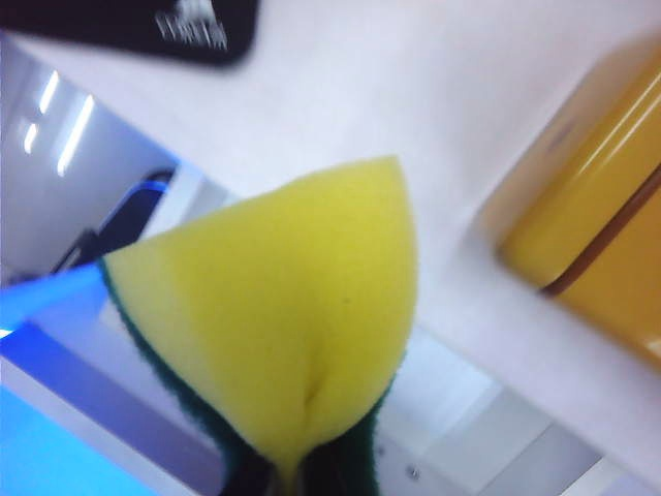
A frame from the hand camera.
Q: How far into the scene is the surface at (x=108, y=47), counting from the camera, in millimeters? A rough figure will do. Tell me briefly.
A: Roughly 200 millimetres.
Q: Work out how far the surface at (x=482, y=317) is from the camera's viewpoint. Answer in millimeters. A rough figure will do. Answer in a sentence.
A: It's roughly 199 millimetres from the lens.
Q: From the camera, how far is the surface at (x=642, y=237), in millimeters? A rough figure will do. Answer in a sentence.
A: I'd estimate 122 millimetres.
Q: the surface at (x=597, y=290) vs the surface at (x=250, y=32), which is further away
Answer in a sentence.
A: The surface at (x=250, y=32) is deeper.
Q: Please report the distance between the lens and the surface at (x=125, y=443). Answer in millimeters. A rough figure will do. Tell me briefly.
A: Around 287 millimetres.
Q: Work out how far the surface at (x=548, y=129) is from the camera's viewpoint. Answer in millimeters. A rough figure will do. Tell me briefly.
A: Maybe 170 millimetres.
